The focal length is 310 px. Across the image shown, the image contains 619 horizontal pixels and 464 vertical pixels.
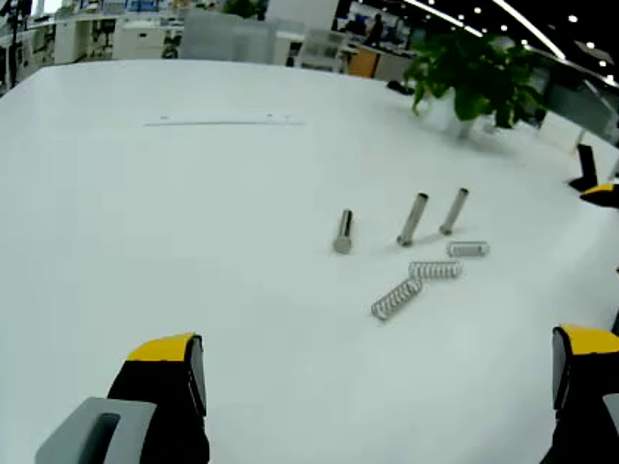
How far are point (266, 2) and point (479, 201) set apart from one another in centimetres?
661.4

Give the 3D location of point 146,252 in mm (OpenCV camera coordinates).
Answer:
(-139, 21, 240)

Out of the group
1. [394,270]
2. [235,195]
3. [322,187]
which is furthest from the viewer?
[322,187]

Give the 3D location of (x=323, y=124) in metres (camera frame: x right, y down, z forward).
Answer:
(0.023, -0.206, 0.578)

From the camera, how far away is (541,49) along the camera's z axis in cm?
419.1

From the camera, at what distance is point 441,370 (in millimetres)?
197

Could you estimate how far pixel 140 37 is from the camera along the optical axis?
6.132ft

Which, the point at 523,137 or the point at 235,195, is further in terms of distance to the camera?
the point at 523,137

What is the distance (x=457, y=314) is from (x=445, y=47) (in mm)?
682

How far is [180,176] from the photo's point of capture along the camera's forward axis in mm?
339

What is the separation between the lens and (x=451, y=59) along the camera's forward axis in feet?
2.001

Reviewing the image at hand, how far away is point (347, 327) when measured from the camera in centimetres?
22.2

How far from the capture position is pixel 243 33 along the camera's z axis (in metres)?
1.192

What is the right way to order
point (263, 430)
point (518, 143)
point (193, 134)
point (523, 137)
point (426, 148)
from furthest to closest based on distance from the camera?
1. point (523, 137)
2. point (518, 143)
3. point (426, 148)
4. point (193, 134)
5. point (263, 430)

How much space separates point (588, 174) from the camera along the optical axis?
644mm

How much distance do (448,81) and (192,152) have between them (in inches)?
23.89

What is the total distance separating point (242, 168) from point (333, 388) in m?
0.282

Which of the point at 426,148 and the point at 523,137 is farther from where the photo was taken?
the point at 523,137

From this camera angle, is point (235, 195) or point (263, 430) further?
point (235, 195)

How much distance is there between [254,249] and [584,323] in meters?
0.358

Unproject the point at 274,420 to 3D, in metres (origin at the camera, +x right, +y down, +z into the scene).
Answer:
(-0.025, 0.110, 0.158)

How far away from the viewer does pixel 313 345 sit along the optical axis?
0.676 ft

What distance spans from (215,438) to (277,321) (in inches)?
3.82
